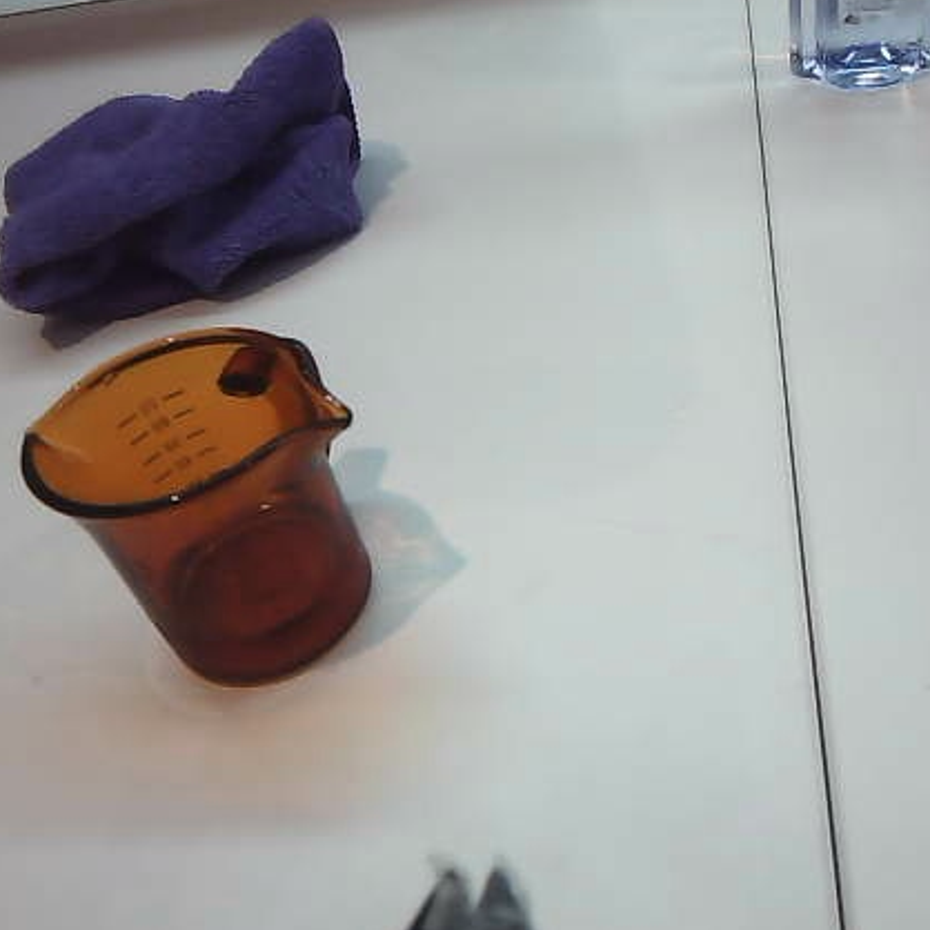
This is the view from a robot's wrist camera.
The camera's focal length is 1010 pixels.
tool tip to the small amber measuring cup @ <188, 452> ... 16.9 centimeters
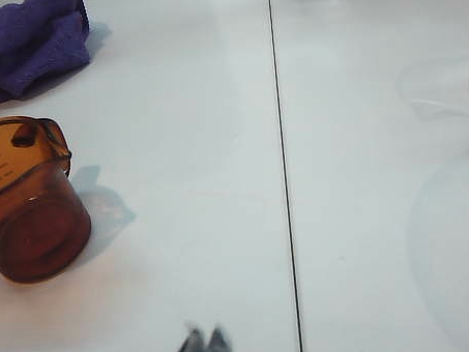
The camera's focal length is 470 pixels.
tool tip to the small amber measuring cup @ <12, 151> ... 18.2 centimeters
